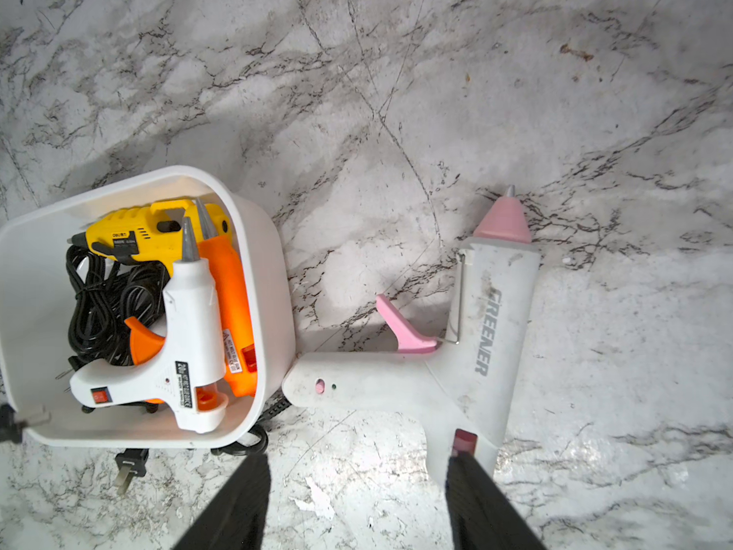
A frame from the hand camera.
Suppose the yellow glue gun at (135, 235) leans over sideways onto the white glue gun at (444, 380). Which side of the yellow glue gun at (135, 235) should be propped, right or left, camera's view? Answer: Right.
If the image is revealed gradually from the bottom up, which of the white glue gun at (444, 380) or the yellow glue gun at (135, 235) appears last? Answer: The yellow glue gun.
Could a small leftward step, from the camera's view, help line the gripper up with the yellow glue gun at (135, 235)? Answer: Yes.
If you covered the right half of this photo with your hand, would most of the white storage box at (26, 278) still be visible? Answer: Yes.
